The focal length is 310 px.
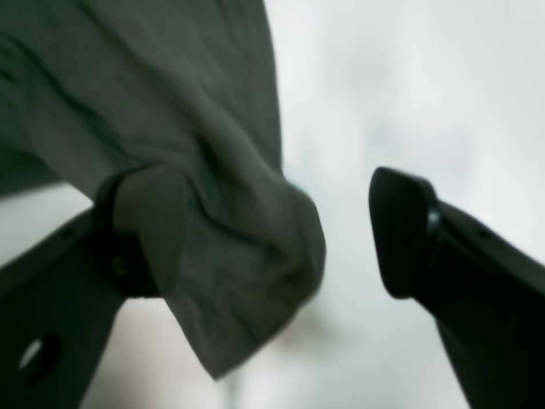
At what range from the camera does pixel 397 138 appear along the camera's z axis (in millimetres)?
227

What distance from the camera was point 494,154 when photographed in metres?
0.22

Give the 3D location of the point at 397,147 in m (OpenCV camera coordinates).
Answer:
(0.091, -0.042, 0.226)

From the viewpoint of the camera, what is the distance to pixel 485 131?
220mm

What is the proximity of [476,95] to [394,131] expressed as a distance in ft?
0.21

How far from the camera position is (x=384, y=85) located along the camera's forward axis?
0.750 ft

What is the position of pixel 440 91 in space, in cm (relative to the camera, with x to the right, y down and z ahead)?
(12.3, -8.2, 22.5)

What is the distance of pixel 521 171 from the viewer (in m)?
0.22

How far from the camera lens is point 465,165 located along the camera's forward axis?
22.1 cm

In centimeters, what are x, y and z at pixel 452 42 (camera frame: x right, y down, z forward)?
(13.2, -11.9, 22.6)

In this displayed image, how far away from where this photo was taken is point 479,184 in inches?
8.69

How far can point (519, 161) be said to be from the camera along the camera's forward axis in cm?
21.9

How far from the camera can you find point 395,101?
0.23 meters
